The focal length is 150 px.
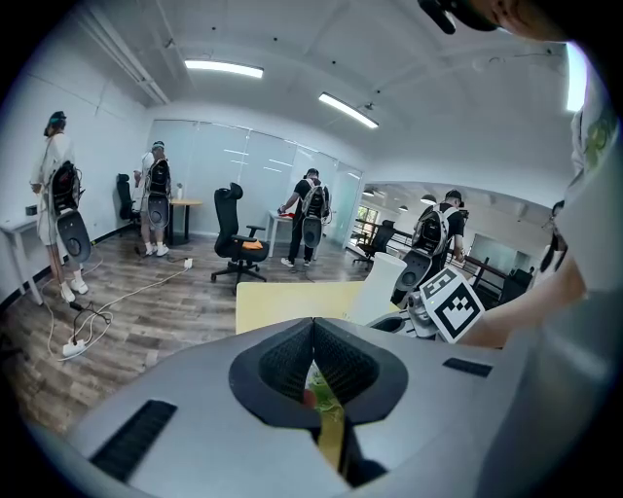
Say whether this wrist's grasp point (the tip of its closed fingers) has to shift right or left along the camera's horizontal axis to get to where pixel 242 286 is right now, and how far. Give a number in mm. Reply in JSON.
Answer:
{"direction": "left", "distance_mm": 244}

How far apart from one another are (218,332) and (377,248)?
3.488m

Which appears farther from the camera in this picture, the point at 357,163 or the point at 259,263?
the point at 357,163

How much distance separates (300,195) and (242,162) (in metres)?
1.799

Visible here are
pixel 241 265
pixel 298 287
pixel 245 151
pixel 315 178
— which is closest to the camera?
pixel 298 287

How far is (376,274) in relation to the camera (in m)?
0.338

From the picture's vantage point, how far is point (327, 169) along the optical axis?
3750mm

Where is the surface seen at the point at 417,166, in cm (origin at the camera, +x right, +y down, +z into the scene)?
(256.2, -193.7, 288.4)

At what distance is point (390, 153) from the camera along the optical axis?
3501 millimetres

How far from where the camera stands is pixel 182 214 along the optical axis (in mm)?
2607

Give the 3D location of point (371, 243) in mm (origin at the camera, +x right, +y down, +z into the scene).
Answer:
(1535, -61, 3646)

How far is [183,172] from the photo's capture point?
235.7 centimetres

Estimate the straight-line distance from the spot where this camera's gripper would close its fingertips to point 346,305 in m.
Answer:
0.464

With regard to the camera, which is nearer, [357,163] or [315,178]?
[315,178]

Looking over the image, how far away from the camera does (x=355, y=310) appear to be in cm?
36.8

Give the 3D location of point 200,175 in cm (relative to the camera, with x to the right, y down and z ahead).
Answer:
(-241.0, -152.3, 254.3)

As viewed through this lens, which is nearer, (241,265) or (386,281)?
(386,281)

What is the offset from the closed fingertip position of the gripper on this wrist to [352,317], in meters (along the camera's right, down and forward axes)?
(0.104, 0.143, 0.262)

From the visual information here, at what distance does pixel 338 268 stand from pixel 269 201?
7.349 feet

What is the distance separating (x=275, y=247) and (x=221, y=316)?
7.398 feet

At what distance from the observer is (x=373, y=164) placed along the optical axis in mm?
4117

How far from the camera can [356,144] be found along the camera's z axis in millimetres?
3800

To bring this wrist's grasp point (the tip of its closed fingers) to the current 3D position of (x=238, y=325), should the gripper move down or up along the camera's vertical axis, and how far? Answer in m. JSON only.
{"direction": "down", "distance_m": 0.145}

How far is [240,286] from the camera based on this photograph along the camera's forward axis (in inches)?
18.14

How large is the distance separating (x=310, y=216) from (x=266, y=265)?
109.2 cm

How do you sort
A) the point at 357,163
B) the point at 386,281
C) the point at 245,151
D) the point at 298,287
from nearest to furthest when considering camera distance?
the point at 386,281, the point at 298,287, the point at 245,151, the point at 357,163

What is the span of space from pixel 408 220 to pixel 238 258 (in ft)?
14.573
